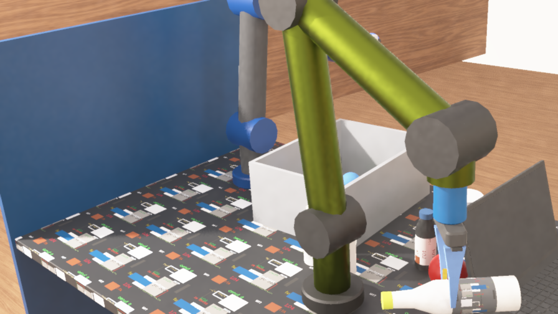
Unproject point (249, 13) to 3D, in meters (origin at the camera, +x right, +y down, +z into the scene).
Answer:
(-0.081, -0.391, 1.822)

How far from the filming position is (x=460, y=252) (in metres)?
1.089

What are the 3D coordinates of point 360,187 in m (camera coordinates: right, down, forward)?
(0.191, 0.072, 1.571)

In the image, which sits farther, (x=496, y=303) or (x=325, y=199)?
(x=325, y=199)

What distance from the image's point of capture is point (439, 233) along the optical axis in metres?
1.159

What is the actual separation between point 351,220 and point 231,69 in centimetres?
100.1

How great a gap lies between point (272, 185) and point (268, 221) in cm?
11.1

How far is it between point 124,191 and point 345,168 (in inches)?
26.13

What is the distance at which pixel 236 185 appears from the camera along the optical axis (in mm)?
1981

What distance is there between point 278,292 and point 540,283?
1.813ft

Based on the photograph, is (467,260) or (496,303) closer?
(496,303)

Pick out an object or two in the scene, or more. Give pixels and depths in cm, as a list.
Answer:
- bottle (466, 299): 113.7 cm

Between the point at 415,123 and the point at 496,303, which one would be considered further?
the point at 496,303

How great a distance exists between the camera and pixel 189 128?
2.108 metres

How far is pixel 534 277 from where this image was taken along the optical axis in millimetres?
1419

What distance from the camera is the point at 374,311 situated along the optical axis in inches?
53.70

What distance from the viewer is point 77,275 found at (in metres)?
1.569

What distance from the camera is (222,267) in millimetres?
1561
